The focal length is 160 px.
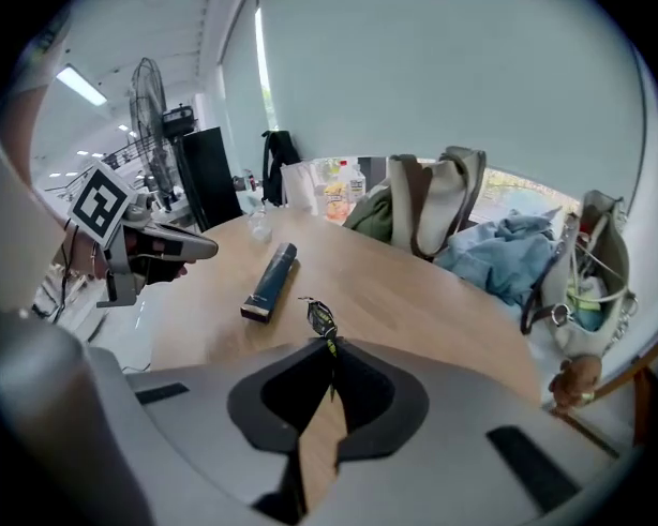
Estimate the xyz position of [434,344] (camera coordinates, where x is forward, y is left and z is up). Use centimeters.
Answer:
(16.0, -12.4, -9.7)

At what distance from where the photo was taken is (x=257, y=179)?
1.616m

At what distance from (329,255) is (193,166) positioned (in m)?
1.277

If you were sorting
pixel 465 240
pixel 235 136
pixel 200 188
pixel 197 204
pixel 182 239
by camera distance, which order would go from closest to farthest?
1. pixel 182 239
2. pixel 465 240
3. pixel 197 204
4. pixel 200 188
5. pixel 235 136

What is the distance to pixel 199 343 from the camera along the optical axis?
0.192 meters

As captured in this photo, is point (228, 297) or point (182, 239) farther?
point (228, 297)

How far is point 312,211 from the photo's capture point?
75.9cm

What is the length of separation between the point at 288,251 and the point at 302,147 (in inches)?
34.07

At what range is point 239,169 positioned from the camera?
6.562ft

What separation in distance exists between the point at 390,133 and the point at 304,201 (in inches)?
17.61

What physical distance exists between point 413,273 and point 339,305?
141mm

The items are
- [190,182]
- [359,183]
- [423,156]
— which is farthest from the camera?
[190,182]

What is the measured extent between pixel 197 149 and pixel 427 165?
1412 millimetres

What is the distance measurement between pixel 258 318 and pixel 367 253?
0.765 ft

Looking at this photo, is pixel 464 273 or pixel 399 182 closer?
pixel 464 273

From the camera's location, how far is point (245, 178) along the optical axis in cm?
170.7

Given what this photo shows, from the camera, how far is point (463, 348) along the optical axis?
0.146 m

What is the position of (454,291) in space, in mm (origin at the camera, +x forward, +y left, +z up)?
(214, -197, -46)

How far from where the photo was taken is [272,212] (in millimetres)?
661

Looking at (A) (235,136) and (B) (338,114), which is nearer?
(B) (338,114)

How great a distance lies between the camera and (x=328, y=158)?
737 millimetres

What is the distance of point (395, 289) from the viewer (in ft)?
0.784

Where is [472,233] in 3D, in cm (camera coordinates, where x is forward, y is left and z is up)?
(29.9, -33.0, 6.9)
